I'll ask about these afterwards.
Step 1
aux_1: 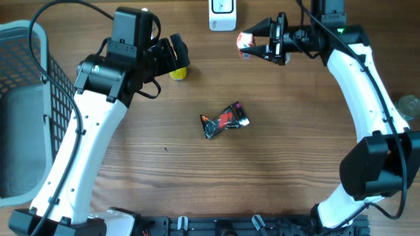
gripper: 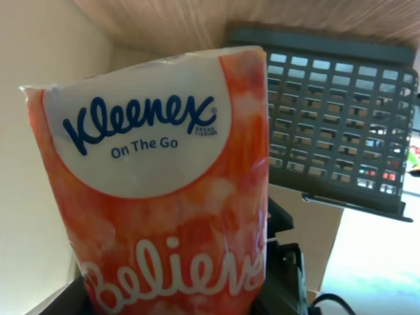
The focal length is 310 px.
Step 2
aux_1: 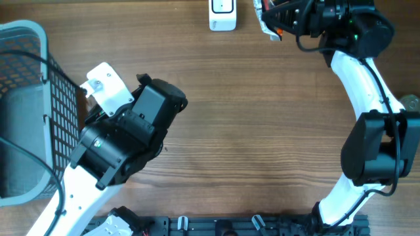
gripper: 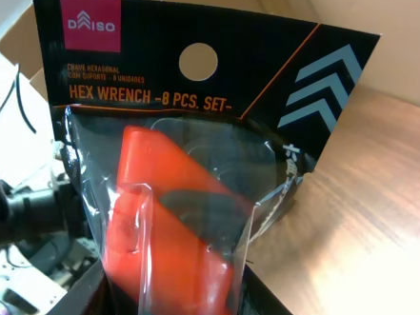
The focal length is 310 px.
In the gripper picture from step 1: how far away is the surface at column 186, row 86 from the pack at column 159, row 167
0.017 m.
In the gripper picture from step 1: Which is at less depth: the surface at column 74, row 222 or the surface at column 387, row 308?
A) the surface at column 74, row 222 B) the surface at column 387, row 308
A) the surface at column 74, row 222
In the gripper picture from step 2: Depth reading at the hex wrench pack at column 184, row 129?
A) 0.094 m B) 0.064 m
A) 0.094 m
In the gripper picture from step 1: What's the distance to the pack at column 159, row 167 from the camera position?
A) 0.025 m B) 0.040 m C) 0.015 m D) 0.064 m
D) 0.064 m
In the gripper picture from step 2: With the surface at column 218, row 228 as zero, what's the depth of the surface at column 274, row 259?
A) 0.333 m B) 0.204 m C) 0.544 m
C) 0.544 m
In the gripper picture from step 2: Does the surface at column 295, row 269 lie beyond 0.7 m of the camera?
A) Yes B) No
B) No
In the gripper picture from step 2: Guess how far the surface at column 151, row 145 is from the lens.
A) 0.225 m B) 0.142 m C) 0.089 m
C) 0.089 m
